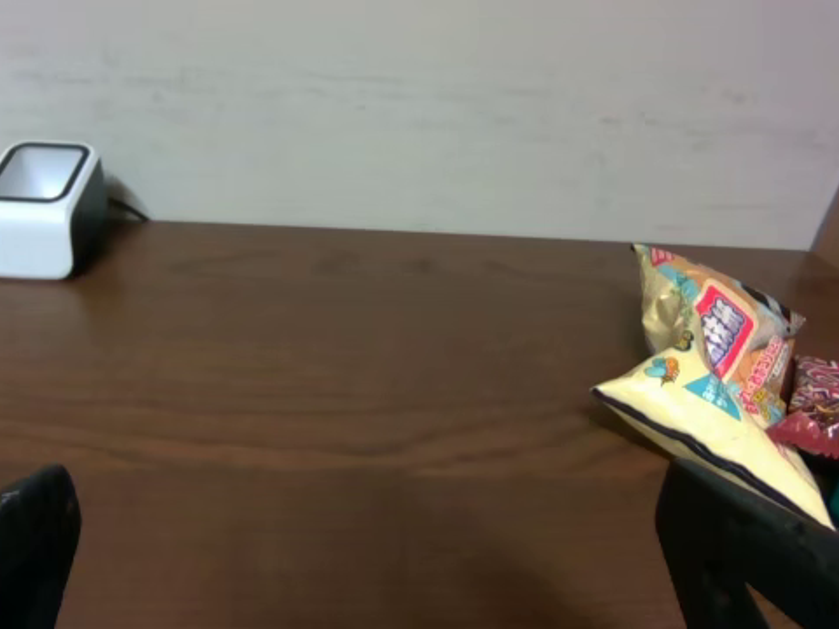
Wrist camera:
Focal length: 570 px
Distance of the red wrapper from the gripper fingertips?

34.8 centimetres

